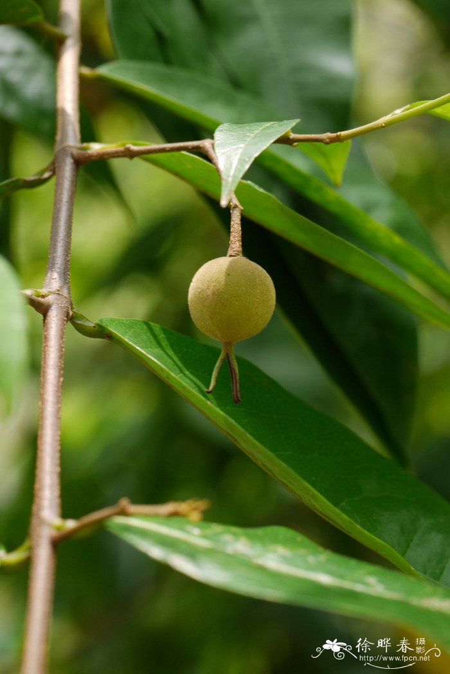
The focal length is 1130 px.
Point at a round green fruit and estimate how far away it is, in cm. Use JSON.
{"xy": [231, 306], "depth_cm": 23.8}
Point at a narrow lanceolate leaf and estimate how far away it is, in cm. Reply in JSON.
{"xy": [243, 149], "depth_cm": 21.8}
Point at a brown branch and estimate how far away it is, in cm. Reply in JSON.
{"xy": [135, 510], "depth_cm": 20.6}
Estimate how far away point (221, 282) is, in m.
0.24
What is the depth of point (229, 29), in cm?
34.5
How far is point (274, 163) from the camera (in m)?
0.29
